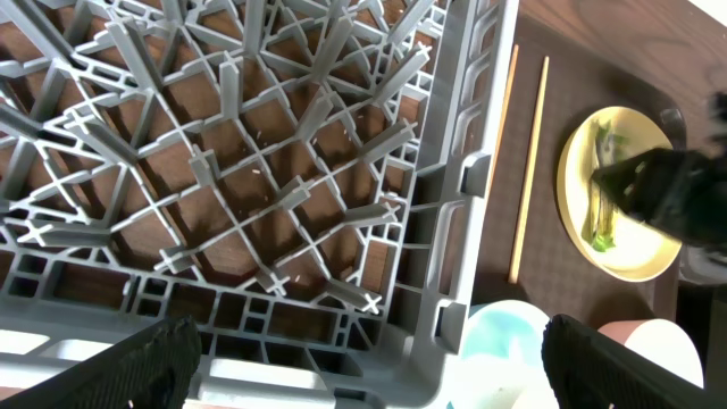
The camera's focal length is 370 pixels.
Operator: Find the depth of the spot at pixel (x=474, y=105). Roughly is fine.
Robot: ~10 inches.
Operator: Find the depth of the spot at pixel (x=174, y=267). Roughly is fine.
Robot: ~9 inches.
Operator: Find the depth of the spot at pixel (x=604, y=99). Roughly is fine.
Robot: ~16 inches.
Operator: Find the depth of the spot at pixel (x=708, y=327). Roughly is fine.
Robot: ~16 inches.
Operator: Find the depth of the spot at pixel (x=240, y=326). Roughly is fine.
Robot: ~10 inches.
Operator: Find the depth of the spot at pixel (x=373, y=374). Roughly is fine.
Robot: ~9 inches.
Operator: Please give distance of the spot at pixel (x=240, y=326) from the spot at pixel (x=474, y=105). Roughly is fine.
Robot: ~9 inches.
